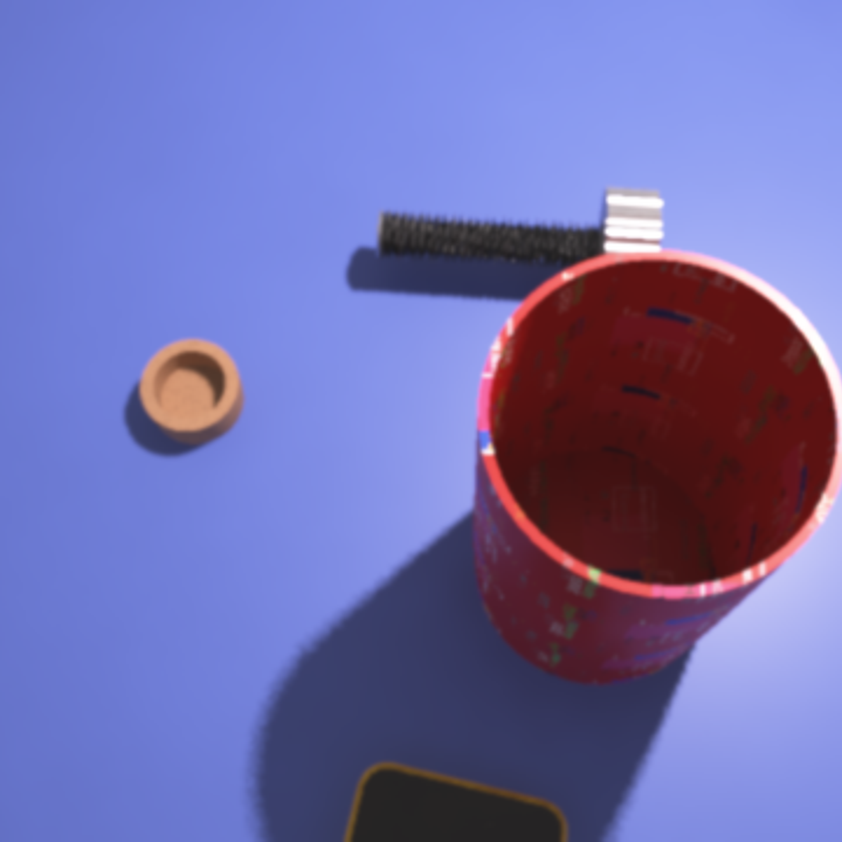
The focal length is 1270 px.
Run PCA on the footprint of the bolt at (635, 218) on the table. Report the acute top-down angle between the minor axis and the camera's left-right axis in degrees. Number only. 81
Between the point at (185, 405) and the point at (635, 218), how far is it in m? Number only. 0.186
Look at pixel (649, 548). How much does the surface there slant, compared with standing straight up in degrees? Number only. 90
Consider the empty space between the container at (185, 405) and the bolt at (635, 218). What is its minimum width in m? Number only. 0.069
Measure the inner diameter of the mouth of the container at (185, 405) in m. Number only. 0.028
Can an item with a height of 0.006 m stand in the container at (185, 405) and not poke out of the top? yes
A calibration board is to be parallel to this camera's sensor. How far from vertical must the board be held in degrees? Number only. 70
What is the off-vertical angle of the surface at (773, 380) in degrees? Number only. 0
